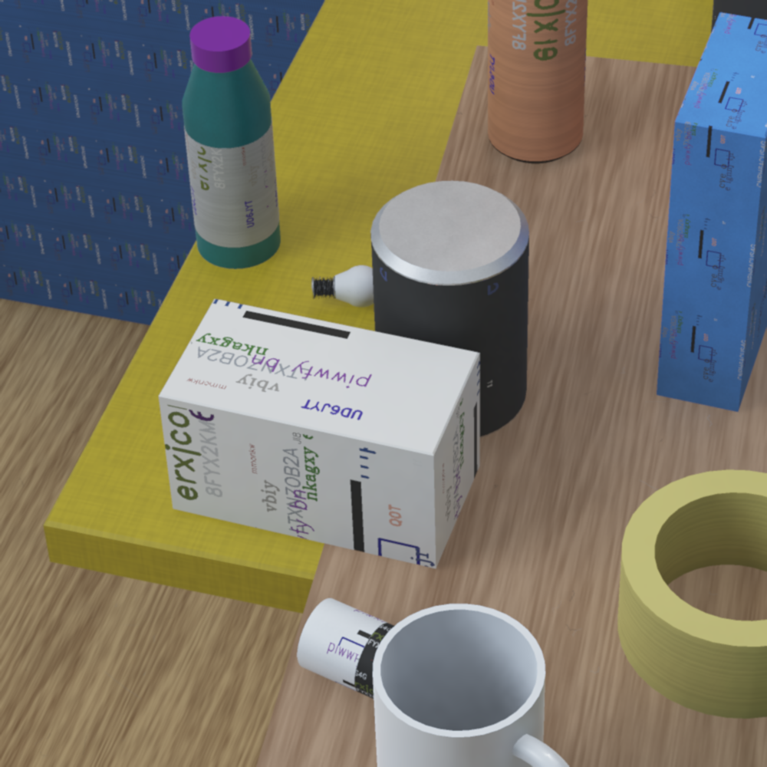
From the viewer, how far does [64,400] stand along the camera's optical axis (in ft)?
8.085

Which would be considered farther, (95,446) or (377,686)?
(95,446)

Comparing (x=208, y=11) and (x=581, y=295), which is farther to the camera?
(x=208, y=11)

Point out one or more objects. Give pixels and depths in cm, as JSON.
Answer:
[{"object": "can", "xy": [459, 283], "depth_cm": 110.6}, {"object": "box", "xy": [718, 223], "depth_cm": 111.5}]

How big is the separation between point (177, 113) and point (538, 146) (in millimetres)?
1050

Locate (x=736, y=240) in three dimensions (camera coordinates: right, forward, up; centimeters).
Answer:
(16.3, 111.8, 6.6)

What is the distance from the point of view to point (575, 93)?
131.2 cm

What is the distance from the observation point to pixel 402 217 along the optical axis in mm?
1135

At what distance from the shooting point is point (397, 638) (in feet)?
3.192

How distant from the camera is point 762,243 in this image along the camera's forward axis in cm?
114.1

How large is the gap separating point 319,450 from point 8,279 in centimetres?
151.3

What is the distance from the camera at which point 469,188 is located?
45.24 inches

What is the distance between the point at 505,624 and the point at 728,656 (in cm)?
11.1

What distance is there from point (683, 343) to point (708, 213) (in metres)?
0.083

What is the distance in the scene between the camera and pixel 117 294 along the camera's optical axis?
2.521 m

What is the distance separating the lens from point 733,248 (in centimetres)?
112.2

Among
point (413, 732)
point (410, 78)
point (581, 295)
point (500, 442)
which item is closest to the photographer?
point (413, 732)

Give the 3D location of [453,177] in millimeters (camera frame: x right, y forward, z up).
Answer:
(39, 1331, 113)
